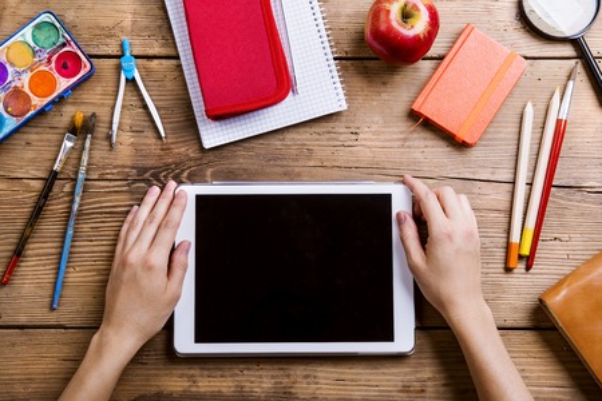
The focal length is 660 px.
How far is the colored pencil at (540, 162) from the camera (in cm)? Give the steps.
Opposite edges: (557, 88), (523, 257)
True size across the line of sight ≈ 26.2 cm
Apparent size = √((557 − 523)² + (257 − 88)²) = 172 px
Distance = focal length × true size / apparent size = 660 × 26.2 / 172 = 100.5 cm
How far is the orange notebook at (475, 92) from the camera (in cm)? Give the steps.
Opposite edges: (498, 43), (440, 129)
True size across the line of sight ≈ 15.8 cm
Apparent size = √((498 − 440)² + (129 − 43)²) = 104 px
Distance = focal length × true size / apparent size = 660 × 15.8 / 104 = 100.3 cm
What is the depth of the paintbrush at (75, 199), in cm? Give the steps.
Opposite edges: (92, 113), (54, 309)
True size across the line of sight ≈ 30.2 cm
Apparent size = √((92 − 54)² + (309 − 113)²) = 200 px
Distance = focal length × true size / apparent size = 660 × 30.2 / 200 = 99.7 cm
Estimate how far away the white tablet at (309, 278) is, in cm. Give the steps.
Opposite edges: (173, 311), (414, 309)
True size across the line of sight ≈ 35.5 cm
Apparent size = √((414 − 173)² + (311 − 309)²) = 241 px
Distance = focal length × true size / apparent size = 660 × 35.5 / 241 = 97.2 cm
